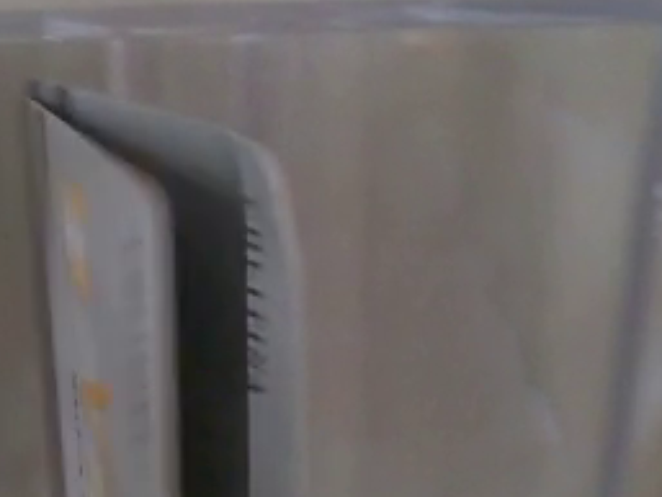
1. From the camera, how far is the surface at (325, 325), in millimeters? Number only.
155
2. The surface at (457, 50) further away than the surface at (217, 457)? Yes or no?
yes
3. depth of the surface at (94, 114)
Give it in millimeters. Number only.
106
4. I'd like the distance from the camera to the surface at (506, 186). Give it in millimeters. Number only.
156
5. Depth to the surface at (50, 403), please. Give it in millimeters. Number only.
148
